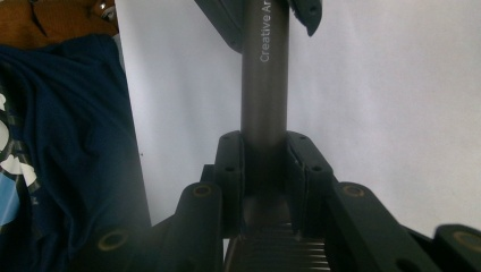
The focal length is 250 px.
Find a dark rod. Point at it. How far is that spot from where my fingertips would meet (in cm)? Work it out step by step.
Where the fingertips would meet: at (259, 154), depth ~ 11.2 cm
Dark rod: at (266, 13), depth ~ 7.9 cm
Ahead = object depth - fingertip depth = 7.9 - 11.2 = -3.3 cm
Right of the fingertips ~ 0.0 cm
Down from the fingertips ~ -4.8 cm
Straight-line distance = sqrt(ahead**2 + right**2 + down**2) = sqrt((-3.3)**2 + 0.0**2 + (-4.8)**2) = 5.8 cm
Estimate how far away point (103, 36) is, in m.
0.313
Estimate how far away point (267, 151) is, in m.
0.085
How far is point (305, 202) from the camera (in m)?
0.072
